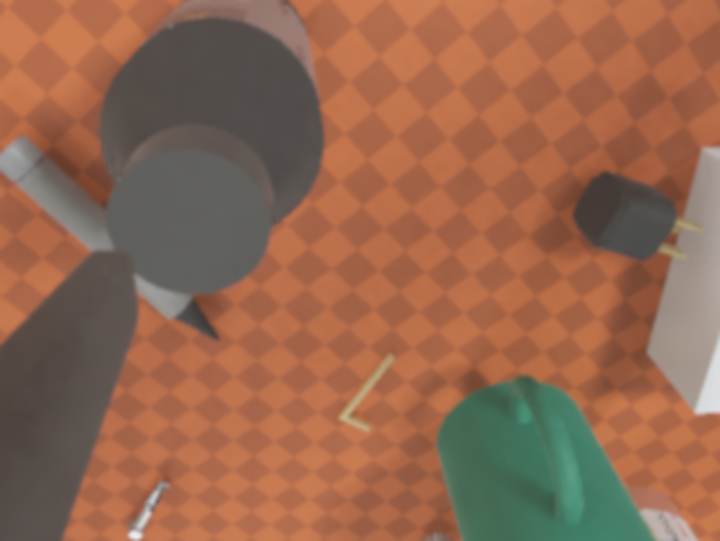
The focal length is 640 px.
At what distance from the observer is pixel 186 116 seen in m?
0.122

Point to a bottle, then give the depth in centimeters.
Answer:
(200, 173), 10.9 centimeters

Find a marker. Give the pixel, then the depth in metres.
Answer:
(87, 222), 0.248 metres

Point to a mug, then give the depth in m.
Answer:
[546, 535], 0.266 m

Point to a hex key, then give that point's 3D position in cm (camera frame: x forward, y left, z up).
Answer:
(365, 388), at (32.5, -0.1, -5.7)

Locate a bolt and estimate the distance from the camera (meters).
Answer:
(150, 505), 0.349 meters

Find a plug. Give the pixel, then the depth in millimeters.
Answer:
(628,218), 256 millimeters

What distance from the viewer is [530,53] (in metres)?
0.248

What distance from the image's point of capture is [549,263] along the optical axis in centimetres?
30.1

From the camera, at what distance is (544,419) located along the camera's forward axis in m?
0.266

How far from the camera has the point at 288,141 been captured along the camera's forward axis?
0.448 ft

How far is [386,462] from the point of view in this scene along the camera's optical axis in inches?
14.10

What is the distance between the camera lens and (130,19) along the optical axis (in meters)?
0.223
